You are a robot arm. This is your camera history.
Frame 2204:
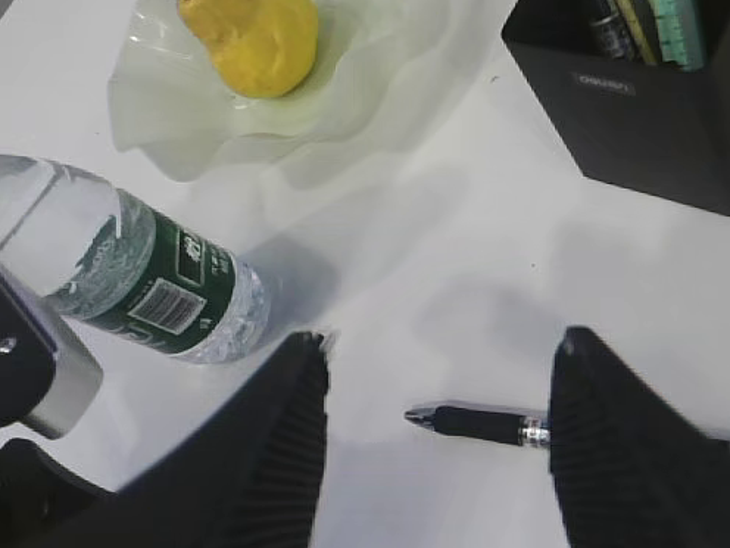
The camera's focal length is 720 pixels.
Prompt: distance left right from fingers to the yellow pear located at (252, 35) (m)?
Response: left: 0.096 metres

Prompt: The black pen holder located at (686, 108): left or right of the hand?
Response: right

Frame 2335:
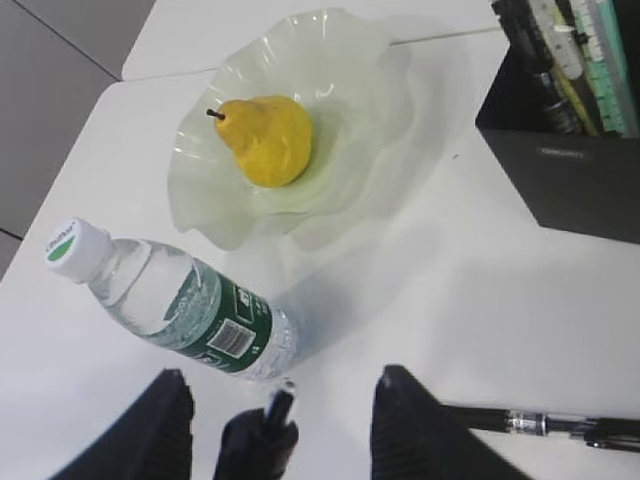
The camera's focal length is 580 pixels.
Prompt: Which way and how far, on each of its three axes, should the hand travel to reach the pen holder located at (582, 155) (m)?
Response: right: 0.133 metres, up: 0.011 metres, forward: 0.142 metres

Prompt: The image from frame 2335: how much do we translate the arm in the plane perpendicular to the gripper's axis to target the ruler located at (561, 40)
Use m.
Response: right: 0.137 metres, up: 0.054 metres

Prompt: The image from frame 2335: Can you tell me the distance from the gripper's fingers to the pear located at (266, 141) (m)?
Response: about 0.349 metres

